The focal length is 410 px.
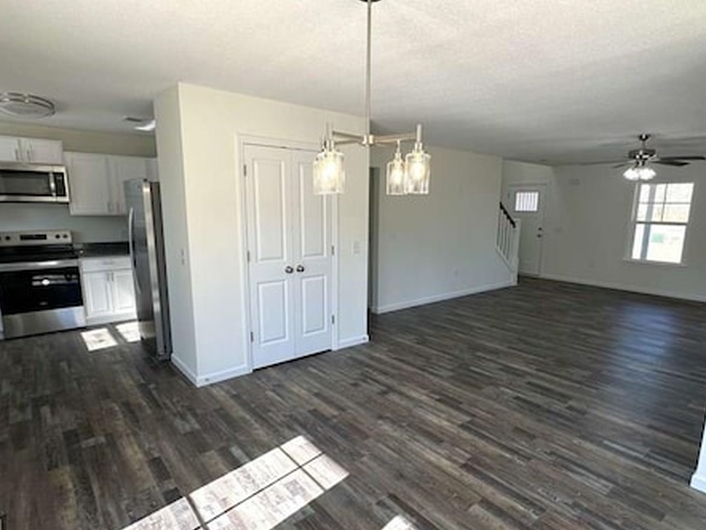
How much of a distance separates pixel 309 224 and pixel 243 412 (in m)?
1.86

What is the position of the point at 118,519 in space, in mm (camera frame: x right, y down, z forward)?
(-1189, 1307, 2073)

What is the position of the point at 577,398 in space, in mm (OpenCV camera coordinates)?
(1924, 1145, 3354)

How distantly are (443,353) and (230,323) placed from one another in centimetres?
226

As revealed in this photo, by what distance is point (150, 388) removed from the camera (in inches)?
139

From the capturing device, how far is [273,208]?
3827mm

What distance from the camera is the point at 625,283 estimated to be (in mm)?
7718

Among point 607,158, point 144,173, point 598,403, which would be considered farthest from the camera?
point 607,158

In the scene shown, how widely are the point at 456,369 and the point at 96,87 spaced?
155 inches

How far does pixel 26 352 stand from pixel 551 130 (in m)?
6.29

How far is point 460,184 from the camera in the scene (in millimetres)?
6793

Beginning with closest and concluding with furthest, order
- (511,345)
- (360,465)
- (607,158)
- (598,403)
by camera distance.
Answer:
(360,465)
(598,403)
(511,345)
(607,158)

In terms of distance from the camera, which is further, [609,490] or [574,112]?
[574,112]

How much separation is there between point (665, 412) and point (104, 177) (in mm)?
6494

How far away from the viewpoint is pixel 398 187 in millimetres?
2095

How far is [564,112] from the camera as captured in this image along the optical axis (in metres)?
3.87

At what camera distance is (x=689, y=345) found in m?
4.68

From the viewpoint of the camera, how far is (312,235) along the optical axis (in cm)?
412

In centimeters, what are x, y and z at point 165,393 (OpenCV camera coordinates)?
(-157, 109, 344)

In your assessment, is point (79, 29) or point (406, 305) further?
point (406, 305)

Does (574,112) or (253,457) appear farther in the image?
(574,112)

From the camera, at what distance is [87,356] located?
13.9 ft

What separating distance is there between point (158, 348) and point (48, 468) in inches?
69.3
